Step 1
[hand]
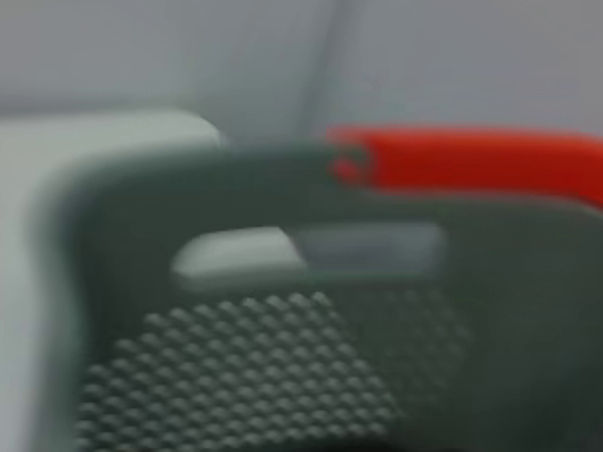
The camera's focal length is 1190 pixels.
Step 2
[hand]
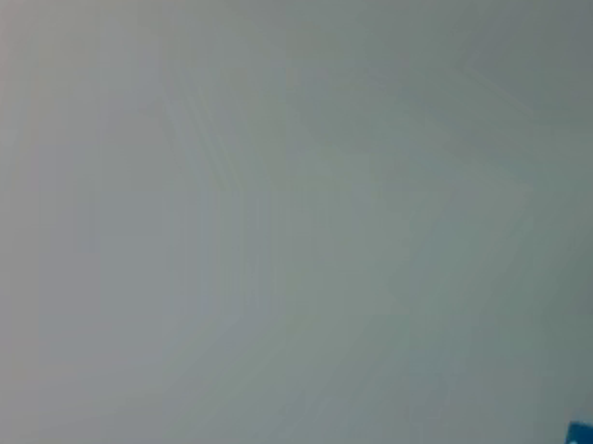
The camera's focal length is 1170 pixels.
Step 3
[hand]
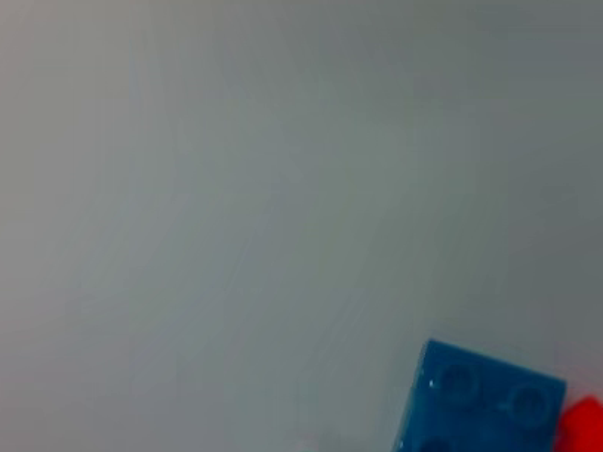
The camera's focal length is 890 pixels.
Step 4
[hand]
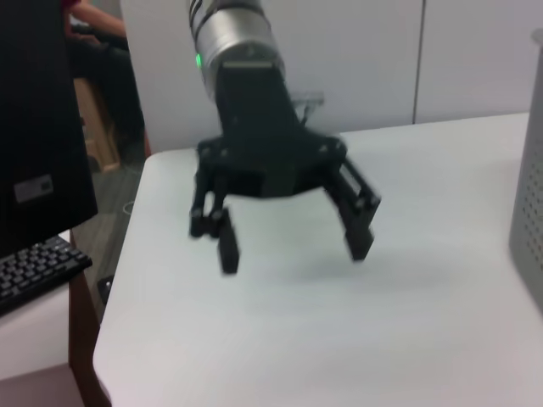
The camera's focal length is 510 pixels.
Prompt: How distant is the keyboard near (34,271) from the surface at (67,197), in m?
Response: About 0.142 m, straight-line.

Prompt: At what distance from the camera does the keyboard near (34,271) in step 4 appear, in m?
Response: Roughly 0.802 m from the viewpoint.

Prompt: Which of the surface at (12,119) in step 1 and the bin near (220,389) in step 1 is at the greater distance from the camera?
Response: Looks like the surface at (12,119) in step 1.

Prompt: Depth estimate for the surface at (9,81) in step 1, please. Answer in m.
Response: Looks like 0.711 m.

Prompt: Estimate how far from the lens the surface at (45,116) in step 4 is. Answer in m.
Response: Approximately 0.674 m.

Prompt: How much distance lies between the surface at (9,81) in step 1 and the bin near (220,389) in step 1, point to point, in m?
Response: 0.302 m or so.

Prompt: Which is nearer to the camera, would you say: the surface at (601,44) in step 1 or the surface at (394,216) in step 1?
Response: The surface at (394,216) in step 1 is nearer the lens.

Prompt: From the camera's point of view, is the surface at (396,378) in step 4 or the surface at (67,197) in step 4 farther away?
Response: It would be the surface at (67,197) in step 4.

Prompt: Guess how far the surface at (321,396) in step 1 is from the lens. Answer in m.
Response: Somewhere near 0.521 m.

